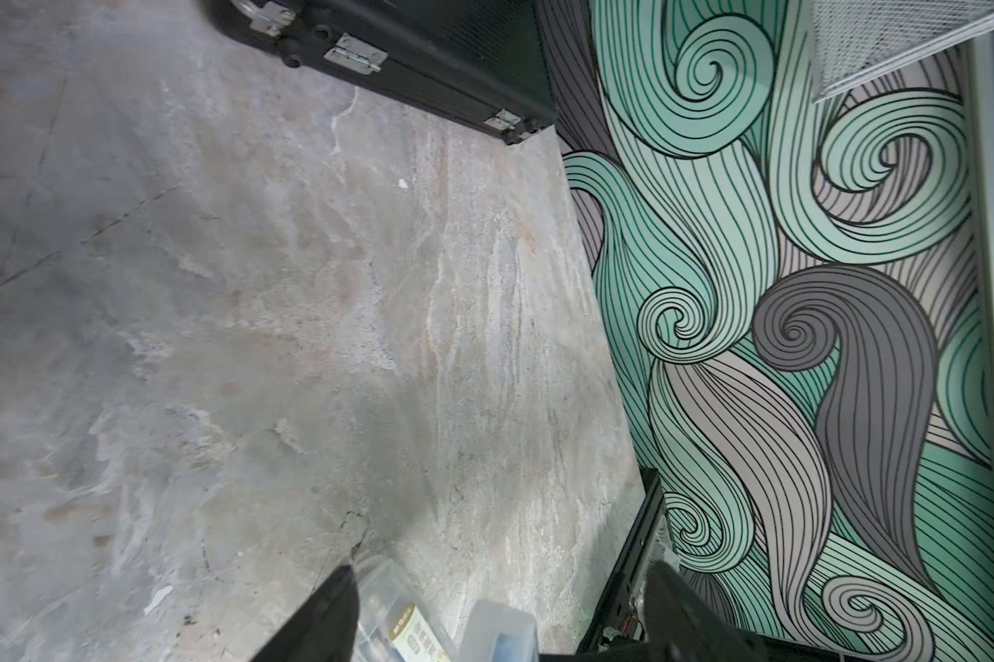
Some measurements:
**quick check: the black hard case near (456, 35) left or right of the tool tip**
It's left for the black hard case near (456, 35).

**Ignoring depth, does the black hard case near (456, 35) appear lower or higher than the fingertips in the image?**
In the image, the black hard case near (456, 35) appears higher than the fingertips.

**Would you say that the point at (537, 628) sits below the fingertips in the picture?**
Yes.

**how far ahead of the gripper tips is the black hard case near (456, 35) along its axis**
Something like 30 centimetres.

